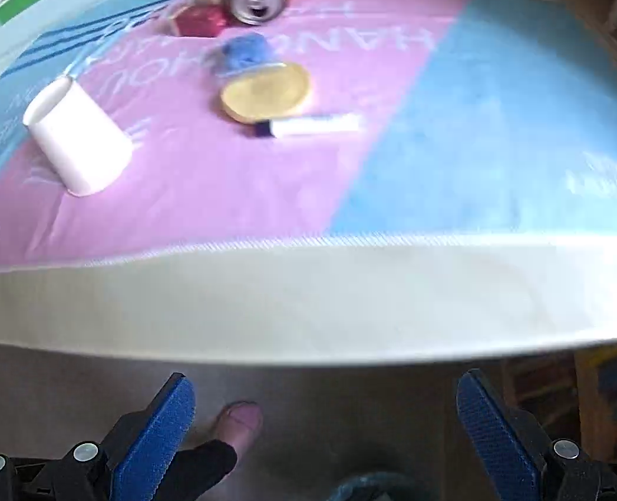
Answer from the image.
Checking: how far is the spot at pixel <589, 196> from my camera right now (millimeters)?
I'd say 214 mm.

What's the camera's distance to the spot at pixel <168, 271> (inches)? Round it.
9 in or so.

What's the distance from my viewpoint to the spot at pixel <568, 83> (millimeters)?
It's 268 mm away.

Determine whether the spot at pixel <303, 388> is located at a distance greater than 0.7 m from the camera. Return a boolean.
true

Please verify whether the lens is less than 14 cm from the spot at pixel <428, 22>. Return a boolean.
false

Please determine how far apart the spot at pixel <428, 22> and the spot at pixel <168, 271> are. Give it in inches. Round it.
About 14 in, straight-line.

